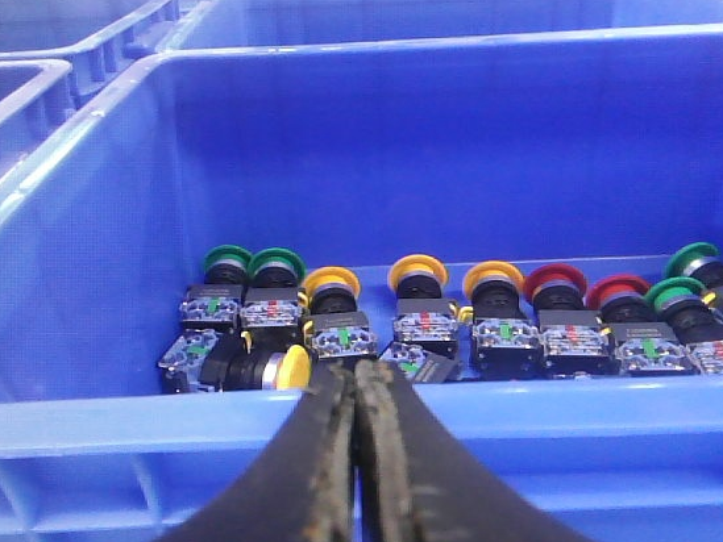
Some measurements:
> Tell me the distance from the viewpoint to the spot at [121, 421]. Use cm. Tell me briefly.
The spot at [121, 421] sits 13.2 cm from the camera.
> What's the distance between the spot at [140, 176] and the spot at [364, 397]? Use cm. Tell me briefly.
Between the spot at [140, 176] and the spot at [364, 397], the distance is 27.1 cm.
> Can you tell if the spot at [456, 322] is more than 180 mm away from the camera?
Yep.
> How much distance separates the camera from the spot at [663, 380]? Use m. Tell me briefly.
The spot at [663, 380] has a depth from the camera of 0.136 m.
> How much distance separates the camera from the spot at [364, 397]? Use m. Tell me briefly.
The distance between the lens and the spot at [364, 397] is 0.105 m.
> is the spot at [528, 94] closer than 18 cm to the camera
Nope.
